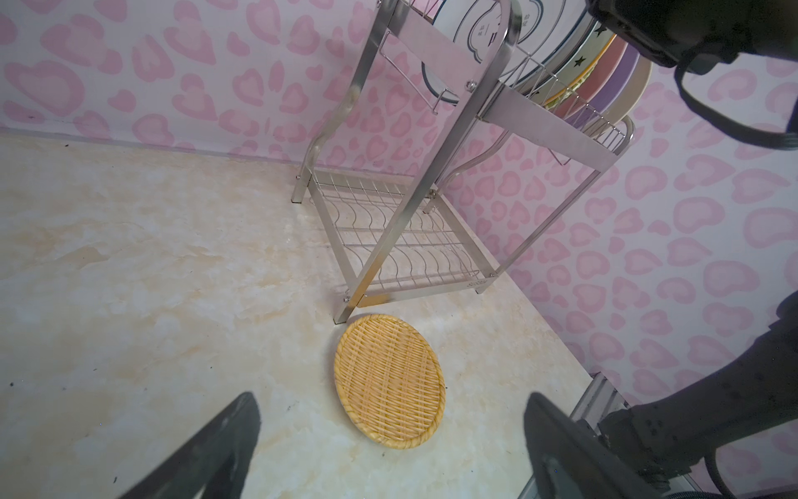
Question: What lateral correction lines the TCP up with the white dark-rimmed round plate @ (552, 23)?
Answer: I'd say 17.4 cm right.

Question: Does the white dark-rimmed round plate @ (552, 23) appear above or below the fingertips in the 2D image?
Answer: In the 2D image, the white dark-rimmed round plate @ (552, 23) is above the fingertips.

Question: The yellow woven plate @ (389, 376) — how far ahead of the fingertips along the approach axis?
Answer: Around 22.7 cm to go.

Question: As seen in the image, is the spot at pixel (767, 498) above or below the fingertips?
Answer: In the image, the spot at pixel (767, 498) is below the fingertips.

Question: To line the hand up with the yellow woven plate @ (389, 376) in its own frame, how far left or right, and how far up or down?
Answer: Shift 0.1 cm left and 25.8 cm down.

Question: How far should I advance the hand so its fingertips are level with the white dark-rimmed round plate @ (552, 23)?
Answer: 30.4 cm forward.

